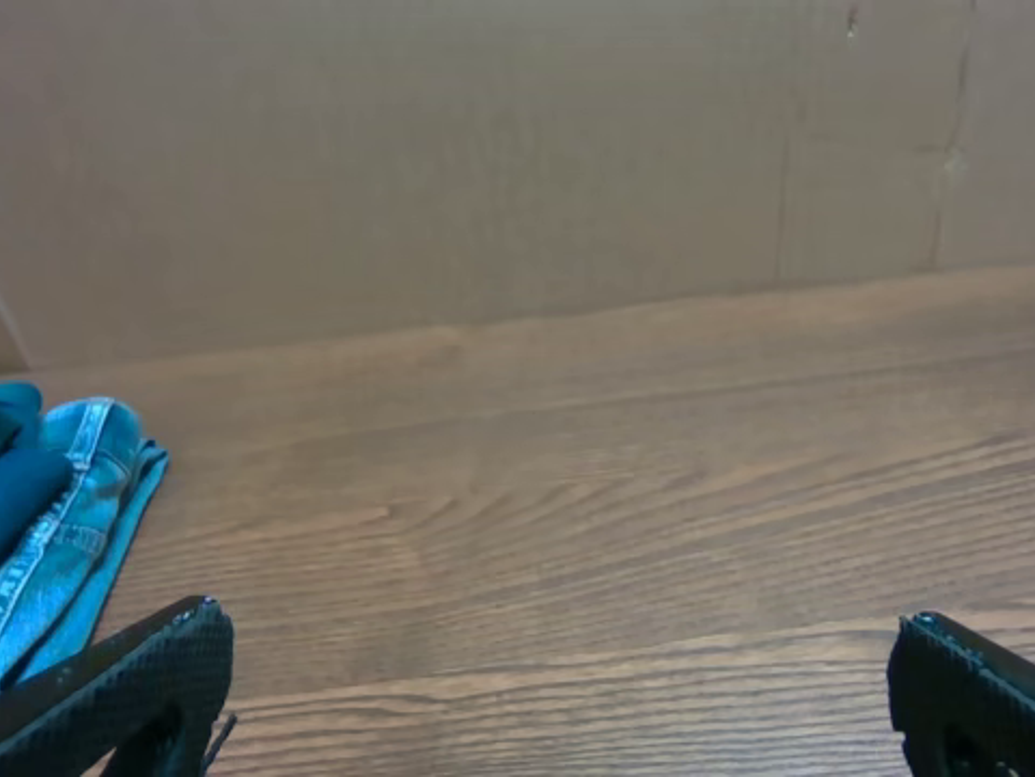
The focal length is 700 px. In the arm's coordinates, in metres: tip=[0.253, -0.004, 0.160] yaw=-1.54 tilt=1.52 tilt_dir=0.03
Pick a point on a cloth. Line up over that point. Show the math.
Cloth: at (35, 605)
Where the gripper would land: below the image
Gap right in the image ≈ -0.251 m
Gap up in the image ≈ 0.160 m
Image right, in the arm's axes = (cos(yaw), sin(yaw)) = (cos(-1.54), sin(-1.54)) = (0.031, -1.000)
Image up, in the arm's axes = (-sin(yaw), cos(yaw)) = (1.000, 0.031)
Move = gap right × image right + gap up × image up = -0.251 × (0.031, -1.000) + 0.160 × (1.000, 0.031) = (0.152, 0.256) m
Goal = tip + move = (0.253, -0.004) + (0.152, 0.256) = (0.405, 0.252) m
Length of the move = √(0.152² + 0.256²) = 0.298 m
Lined up before the move (within 0.02 m)? 0.298 ≥ 0.02, so no
